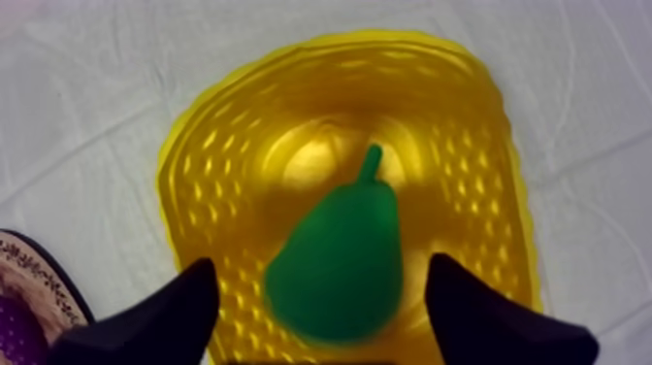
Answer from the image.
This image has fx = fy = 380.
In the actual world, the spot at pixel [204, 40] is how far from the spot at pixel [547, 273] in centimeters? 33.5
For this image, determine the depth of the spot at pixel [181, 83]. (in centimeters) 28.0
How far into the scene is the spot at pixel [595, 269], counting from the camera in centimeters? 25.8
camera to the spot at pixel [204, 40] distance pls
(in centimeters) 27.8
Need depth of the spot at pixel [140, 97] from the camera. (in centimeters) 28.3
